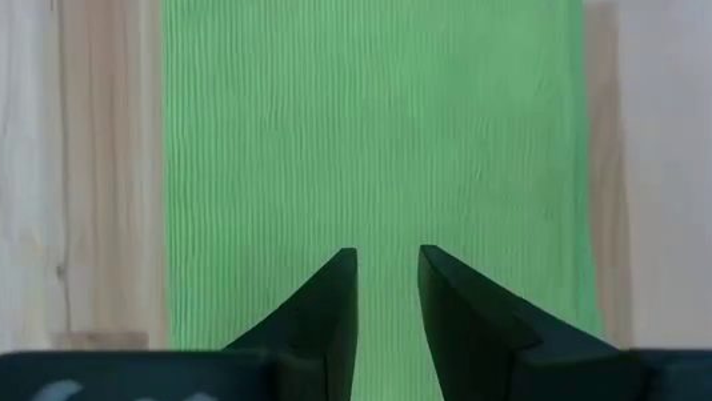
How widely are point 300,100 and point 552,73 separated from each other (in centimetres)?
9.5

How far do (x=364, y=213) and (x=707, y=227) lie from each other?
124 mm

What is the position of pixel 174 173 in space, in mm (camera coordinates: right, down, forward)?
(-72, -11, 168)

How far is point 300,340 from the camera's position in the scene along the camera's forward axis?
6.1 cm

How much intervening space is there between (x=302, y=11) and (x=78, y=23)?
0.303ft

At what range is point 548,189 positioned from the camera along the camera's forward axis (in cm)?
16.1

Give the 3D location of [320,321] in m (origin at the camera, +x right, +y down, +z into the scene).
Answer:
(-0.006, 0.019, 0.067)

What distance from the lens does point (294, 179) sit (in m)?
0.166

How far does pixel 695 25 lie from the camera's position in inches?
6.20

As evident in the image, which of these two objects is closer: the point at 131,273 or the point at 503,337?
the point at 503,337

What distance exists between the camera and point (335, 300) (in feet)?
0.244

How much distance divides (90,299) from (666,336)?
0.220 metres

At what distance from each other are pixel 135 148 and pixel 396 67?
0.108m

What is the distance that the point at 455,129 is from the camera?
0.533 feet

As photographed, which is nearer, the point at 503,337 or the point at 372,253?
the point at 503,337

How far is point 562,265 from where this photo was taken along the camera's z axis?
161 millimetres

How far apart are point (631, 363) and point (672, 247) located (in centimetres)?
15.2

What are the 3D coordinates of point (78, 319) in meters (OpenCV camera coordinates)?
(-0.112, 0.048, 0.171)

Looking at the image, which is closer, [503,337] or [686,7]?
[503,337]

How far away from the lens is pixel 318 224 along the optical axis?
0.166 meters

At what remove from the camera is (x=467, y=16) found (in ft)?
0.531
